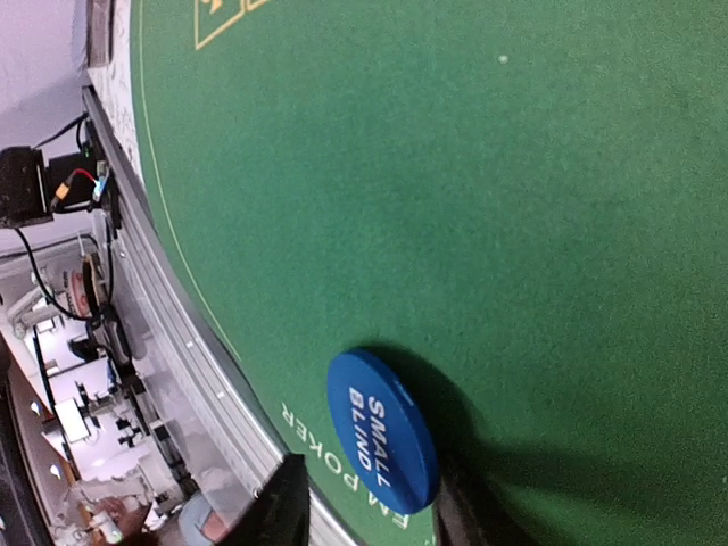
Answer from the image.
Does the gap between the lens and the point at (164, 233) exceed 30 centimeters? Yes or no? no
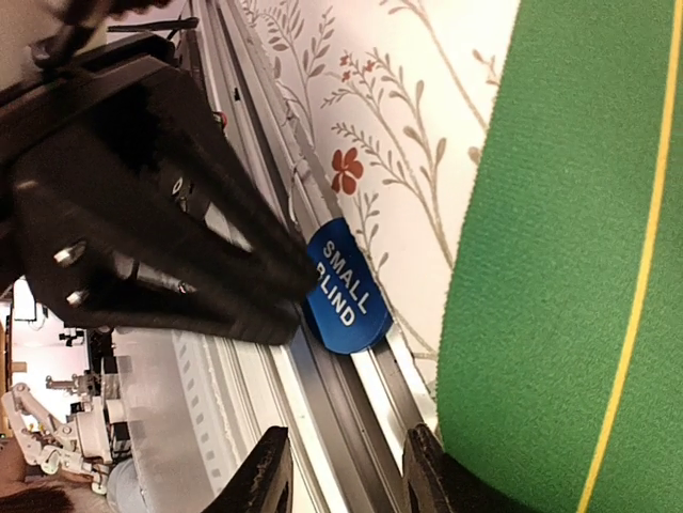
Does the gap between the lens and the point at (222, 193) exceed 4 centimeters? Yes or no? yes
